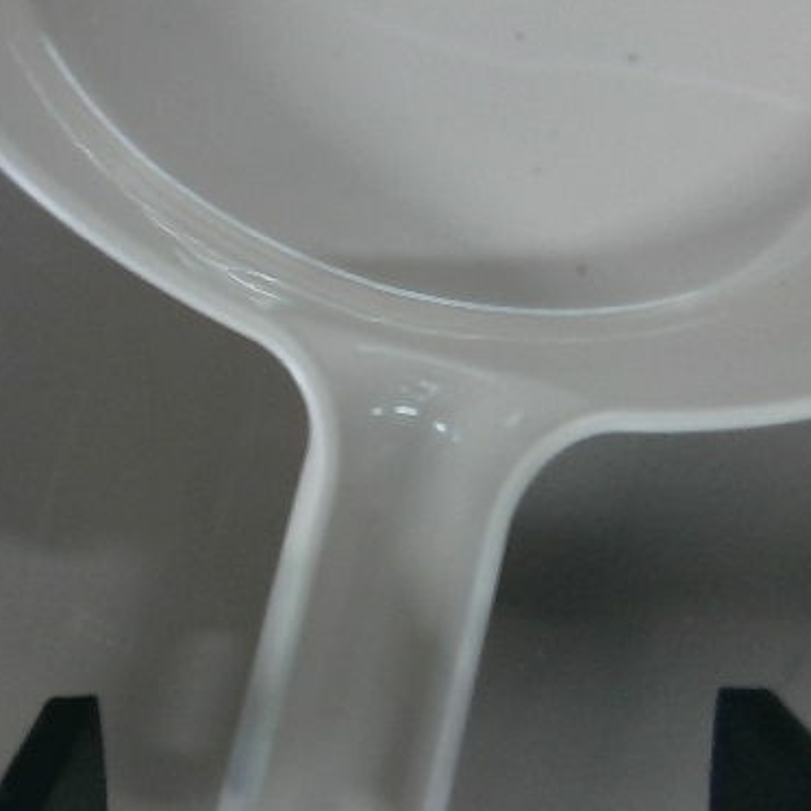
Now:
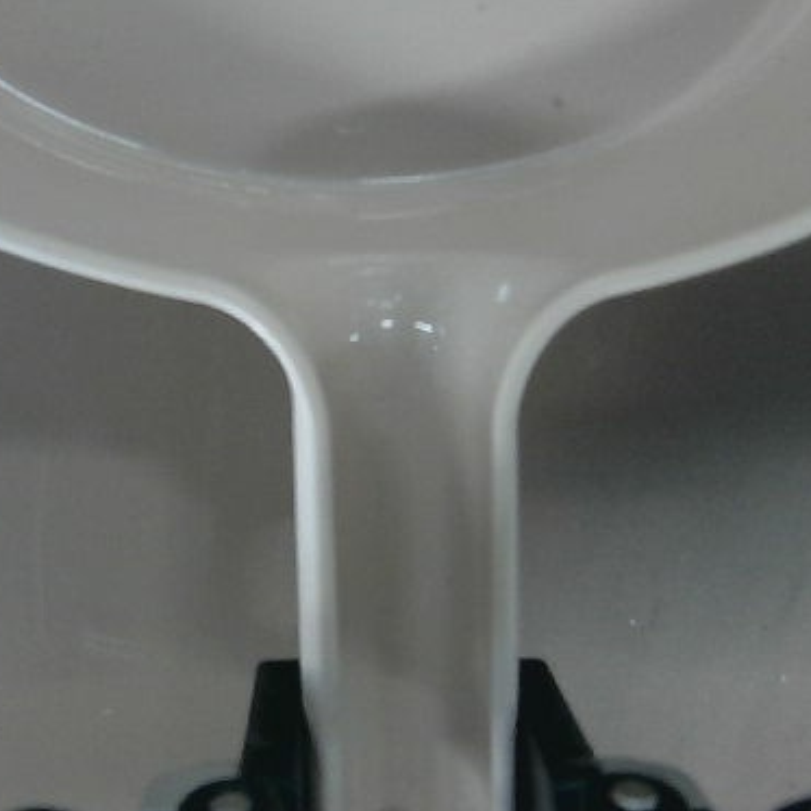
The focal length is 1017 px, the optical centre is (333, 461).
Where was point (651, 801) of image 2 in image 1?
on the gripper
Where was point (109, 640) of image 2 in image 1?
[98, 623]
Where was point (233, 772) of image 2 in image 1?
on the gripper
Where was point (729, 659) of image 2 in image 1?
hidden
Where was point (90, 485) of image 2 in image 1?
[113, 451]
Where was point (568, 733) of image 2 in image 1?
on the gripper
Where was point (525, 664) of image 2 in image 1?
on the gripper
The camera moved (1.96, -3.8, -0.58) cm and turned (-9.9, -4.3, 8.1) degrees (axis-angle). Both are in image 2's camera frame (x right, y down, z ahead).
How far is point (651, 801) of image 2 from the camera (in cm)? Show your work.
Same point in image 1: it moves with the camera, so can't triangulate
Estimated depth ≈ 10.8 cm
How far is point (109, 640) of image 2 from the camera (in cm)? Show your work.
Same point in image 1: (98, 623)
Lens distortion: small
With the camera's turn undone = (98, 623) rotated by (9.9, 4.3, -8.1) degrees = (192, 471)
Disparity in y = 471 - 640 = -169 px
Pixels from centre = 471 - 461 = 10 px
Depth = (focal length * move down - pixels from centre * move ahead) / disparity = (1017 * (-3.8) - 10 * (-0.58)) / (-169) = (-3864.6 - (-5.8)) / (-169) = -3858.8 / (-169) = 22.8 cm
